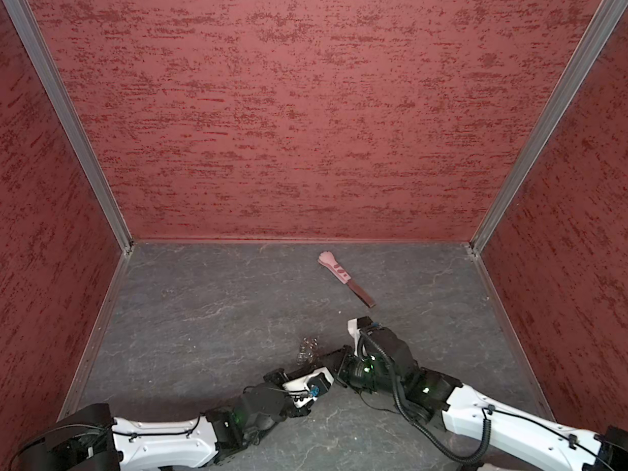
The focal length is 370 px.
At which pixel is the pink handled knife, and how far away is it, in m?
(326, 258), 1.151 m
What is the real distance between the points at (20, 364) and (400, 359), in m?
0.767
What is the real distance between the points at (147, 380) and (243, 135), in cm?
67.8
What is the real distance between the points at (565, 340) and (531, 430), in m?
0.549
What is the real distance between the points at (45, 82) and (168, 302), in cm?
61.1
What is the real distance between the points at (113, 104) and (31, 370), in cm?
65.8
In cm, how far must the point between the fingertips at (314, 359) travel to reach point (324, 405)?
17.0
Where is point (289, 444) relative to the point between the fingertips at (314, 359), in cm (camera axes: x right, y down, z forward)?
-5.3, 20.2, 4.7
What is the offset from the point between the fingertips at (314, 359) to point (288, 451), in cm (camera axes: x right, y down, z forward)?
-5.5, 21.3, 3.7
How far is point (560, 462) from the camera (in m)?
0.443
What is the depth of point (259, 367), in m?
0.949
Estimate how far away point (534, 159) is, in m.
1.003
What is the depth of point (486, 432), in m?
0.491
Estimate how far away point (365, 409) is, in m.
0.887
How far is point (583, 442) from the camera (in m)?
0.446
